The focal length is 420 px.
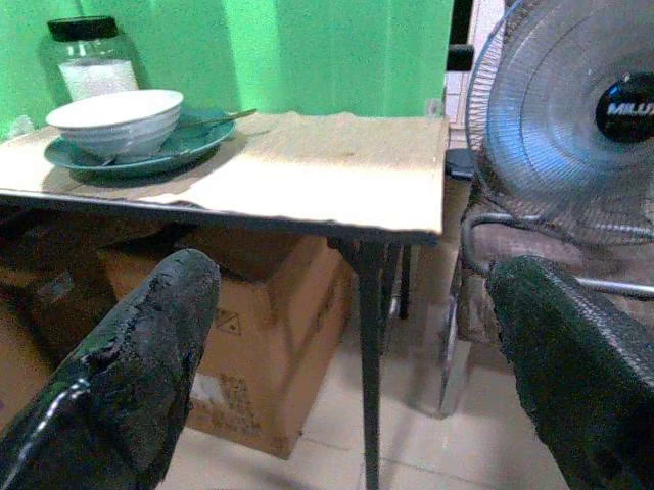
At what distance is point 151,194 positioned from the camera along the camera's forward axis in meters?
0.438

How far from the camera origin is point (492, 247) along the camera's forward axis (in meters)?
0.742

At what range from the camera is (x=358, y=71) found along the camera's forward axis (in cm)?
60.6

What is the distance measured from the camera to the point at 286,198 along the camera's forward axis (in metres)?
0.416

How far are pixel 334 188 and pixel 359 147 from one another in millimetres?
122

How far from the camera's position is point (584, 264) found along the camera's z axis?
690 mm

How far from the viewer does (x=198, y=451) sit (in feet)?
2.819

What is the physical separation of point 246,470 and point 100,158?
0.656 meters

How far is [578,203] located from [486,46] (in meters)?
0.295

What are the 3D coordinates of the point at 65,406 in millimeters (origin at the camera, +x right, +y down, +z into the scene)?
(-34, 22, 54)

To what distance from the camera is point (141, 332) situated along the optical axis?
6.6cm

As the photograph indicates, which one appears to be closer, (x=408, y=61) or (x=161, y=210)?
(x=161, y=210)

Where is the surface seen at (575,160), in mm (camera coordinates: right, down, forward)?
(366, -117, 606)

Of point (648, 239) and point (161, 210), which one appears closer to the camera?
point (161, 210)

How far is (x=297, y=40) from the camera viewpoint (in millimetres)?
609

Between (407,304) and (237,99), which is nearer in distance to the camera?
(237,99)

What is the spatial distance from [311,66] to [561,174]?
414mm

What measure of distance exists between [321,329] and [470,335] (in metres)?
0.335

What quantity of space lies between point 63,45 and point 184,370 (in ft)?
2.378

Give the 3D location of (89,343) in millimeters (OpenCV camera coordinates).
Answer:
(-35, 15, 62)

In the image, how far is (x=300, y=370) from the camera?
0.842 m

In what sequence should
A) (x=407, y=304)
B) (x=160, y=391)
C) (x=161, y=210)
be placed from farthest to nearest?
1. (x=407, y=304)
2. (x=161, y=210)
3. (x=160, y=391)

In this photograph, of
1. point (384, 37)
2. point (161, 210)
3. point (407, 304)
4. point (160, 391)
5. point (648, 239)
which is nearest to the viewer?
point (160, 391)
